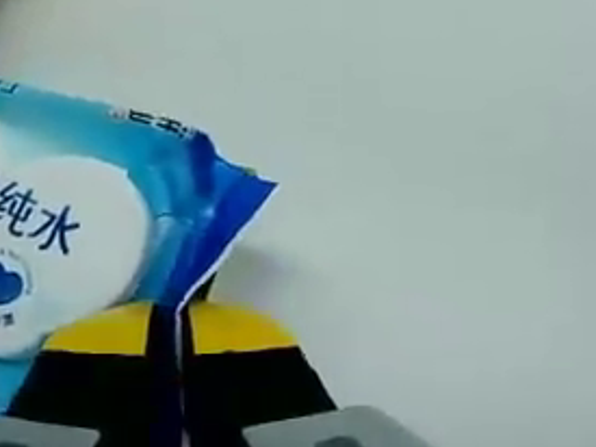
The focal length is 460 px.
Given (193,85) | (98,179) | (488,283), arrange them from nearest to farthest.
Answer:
(98,179) < (488,283) < (193,85)

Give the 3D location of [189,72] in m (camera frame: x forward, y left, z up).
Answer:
(0.193, 0.048, 0.068)

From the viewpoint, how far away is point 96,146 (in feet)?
0.423

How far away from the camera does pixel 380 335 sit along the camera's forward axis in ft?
0.504

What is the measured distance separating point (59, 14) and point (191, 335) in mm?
209

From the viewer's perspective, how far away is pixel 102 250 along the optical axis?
4.68 inches

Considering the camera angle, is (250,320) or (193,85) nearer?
(250,320)

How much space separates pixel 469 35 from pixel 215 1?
133 millimetres

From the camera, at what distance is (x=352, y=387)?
147 mm

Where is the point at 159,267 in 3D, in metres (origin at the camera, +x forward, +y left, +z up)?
(0.122, 0.037, -0.013)

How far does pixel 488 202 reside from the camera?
0.172 metres

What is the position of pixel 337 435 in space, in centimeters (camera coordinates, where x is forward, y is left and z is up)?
(6.7, -0.8, -3.3)

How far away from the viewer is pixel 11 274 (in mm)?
116

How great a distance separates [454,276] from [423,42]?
0.363 feet

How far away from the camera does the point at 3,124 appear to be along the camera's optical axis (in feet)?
0.433

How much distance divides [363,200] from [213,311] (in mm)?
82

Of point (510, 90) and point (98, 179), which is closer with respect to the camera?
point (98, 179)

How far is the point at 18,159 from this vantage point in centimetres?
12.7

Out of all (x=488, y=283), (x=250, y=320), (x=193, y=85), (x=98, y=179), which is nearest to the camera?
(x=250, y=320)

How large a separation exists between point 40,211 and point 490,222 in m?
0.159

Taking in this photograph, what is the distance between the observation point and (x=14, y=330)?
112 mm

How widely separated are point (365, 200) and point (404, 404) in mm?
76

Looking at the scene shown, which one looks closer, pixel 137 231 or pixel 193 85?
pixel 137 231
